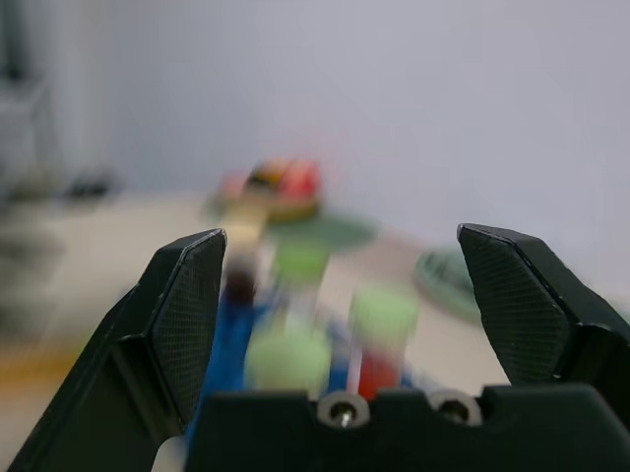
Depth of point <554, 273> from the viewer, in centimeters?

6.9 cm, roughly.

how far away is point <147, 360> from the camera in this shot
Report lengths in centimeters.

I'd estimate 6.1 cm.

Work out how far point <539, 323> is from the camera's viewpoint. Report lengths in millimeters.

About 68 mm from the camera.

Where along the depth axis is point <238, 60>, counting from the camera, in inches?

About 32.8 in from the camera.

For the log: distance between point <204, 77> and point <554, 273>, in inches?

Close to 38.0 in.

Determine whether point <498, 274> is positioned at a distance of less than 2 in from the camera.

nope

